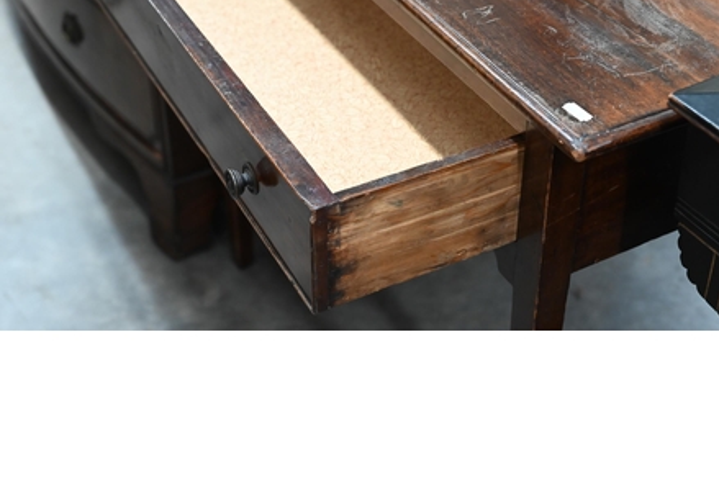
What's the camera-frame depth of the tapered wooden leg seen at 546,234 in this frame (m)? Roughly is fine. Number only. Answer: 2.1
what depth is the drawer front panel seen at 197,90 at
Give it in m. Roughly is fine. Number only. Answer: 2.2
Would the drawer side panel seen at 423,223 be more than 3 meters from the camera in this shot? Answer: no
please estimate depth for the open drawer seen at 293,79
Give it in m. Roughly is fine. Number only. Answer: 2.3
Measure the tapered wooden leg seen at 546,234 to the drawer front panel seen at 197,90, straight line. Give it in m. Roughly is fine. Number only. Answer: 0.5
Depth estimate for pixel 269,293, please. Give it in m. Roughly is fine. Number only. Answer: 3.1
